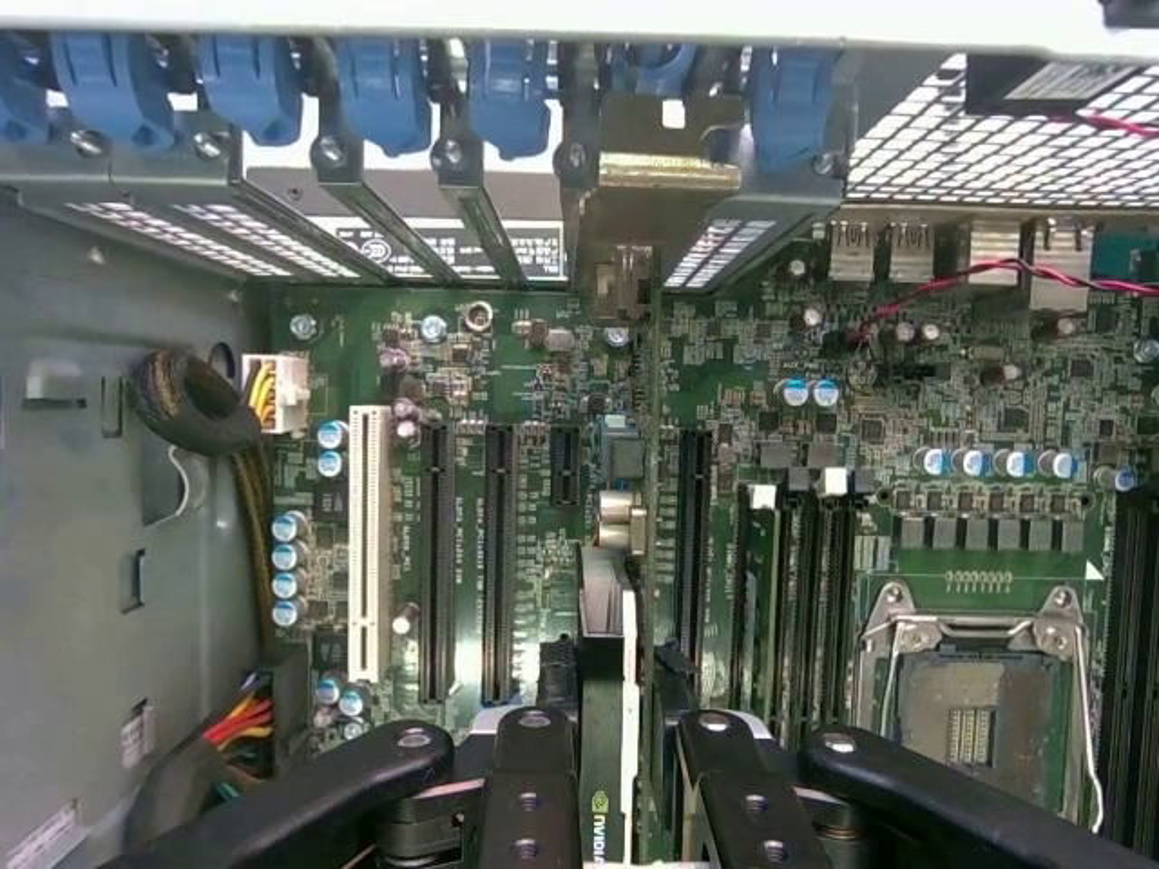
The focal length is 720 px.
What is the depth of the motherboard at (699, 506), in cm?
23.4
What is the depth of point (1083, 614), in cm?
23.2
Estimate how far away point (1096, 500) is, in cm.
23.0
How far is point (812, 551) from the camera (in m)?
0.23
